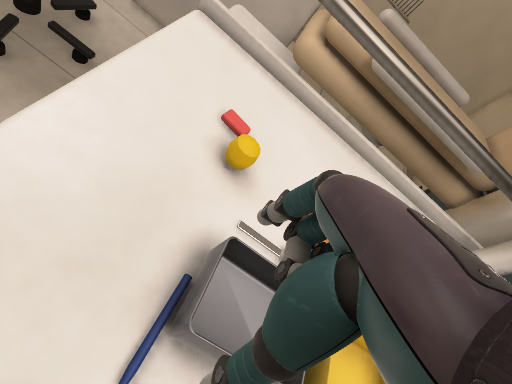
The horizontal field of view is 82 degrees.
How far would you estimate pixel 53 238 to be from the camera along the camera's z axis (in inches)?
10.98

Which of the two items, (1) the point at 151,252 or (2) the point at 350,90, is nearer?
(1) the point at 151,252

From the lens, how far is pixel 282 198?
0.182 metres

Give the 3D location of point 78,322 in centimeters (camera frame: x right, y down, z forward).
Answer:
(-15.8, 11.6, 26.1)

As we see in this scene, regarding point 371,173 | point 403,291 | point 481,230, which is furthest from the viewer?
point 481,230

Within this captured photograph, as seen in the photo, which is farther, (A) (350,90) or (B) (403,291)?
(A) (350,90)

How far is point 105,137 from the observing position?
35.5 centimetres

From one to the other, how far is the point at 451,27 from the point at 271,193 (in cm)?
294.7

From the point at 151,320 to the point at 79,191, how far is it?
154 mm

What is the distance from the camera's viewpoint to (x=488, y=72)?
8.609 ft

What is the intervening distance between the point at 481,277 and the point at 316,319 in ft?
0.153

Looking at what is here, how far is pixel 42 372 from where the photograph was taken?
234 millimetres

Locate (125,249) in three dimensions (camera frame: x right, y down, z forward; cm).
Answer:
(-13.8, 6.1, 31.1)

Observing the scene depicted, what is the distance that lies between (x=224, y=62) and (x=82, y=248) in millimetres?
425

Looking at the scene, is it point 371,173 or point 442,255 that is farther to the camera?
point 371,173

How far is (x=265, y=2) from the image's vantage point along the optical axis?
5.260 ft

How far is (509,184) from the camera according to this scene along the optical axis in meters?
0.679

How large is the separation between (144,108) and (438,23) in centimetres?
300.7

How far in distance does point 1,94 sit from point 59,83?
22.5cm

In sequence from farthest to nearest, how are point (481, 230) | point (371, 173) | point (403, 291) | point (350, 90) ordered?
point (481, 230)
point (350, 90)
point (371, 173)
point (403, 291)

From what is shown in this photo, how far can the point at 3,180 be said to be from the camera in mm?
277

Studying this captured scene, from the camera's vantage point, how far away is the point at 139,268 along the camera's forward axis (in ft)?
1.019

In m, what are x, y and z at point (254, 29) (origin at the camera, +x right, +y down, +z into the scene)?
(-0.008, -0.834, 1.506)
